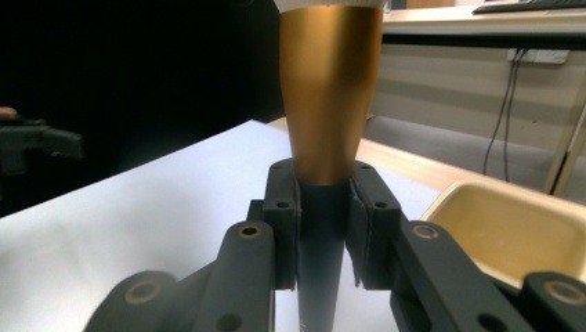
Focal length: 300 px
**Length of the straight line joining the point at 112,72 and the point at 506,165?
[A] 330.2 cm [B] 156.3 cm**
[B]

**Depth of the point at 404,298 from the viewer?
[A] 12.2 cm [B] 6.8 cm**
[B]

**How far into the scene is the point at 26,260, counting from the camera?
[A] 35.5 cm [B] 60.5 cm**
[A]

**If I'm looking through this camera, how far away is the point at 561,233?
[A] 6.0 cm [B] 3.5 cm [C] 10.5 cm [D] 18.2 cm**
[D]

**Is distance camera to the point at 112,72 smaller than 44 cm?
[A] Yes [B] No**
[B]

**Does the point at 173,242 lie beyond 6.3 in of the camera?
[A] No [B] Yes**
[B]

